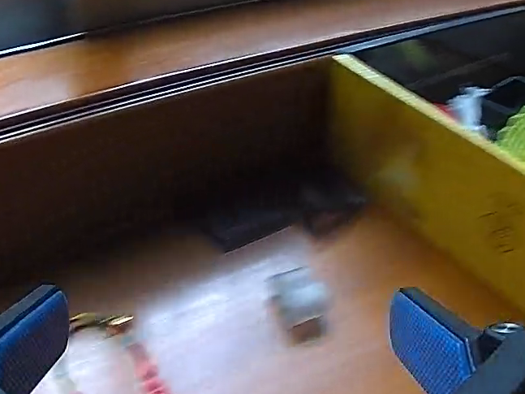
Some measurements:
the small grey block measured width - 3.3 centimetres.
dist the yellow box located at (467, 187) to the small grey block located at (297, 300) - 12.6 centimetres.
